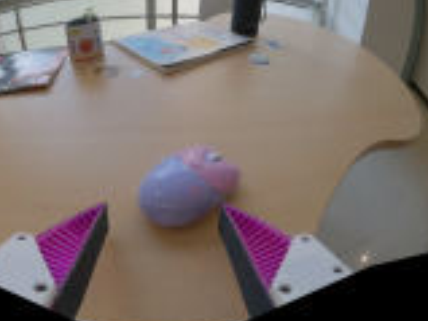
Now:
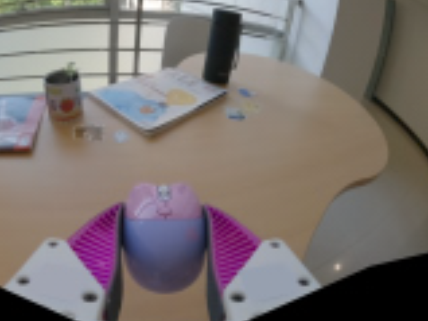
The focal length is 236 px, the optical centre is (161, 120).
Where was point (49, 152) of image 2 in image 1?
[65, 87]
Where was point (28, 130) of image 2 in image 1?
[47, 71]
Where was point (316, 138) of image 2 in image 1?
[346, 92]
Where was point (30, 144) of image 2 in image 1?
[48, 81]
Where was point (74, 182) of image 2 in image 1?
[82, 109]
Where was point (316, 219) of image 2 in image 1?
[340, 168]
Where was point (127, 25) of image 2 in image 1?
out of view
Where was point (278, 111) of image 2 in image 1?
[307, 63]
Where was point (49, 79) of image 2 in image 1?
[70, 24]
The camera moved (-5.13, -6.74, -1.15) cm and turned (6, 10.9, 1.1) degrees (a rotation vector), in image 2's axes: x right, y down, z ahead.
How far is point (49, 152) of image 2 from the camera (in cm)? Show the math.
In image 1: (65, 87)
Lens distortion: too large to triangulate
Estimated depth ≈ 35.9 cm
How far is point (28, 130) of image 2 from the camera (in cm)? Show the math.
In image 1: (47, 71)
Lens distortion: too large to triangulate
Estimated depth ≈ 38.6 cm
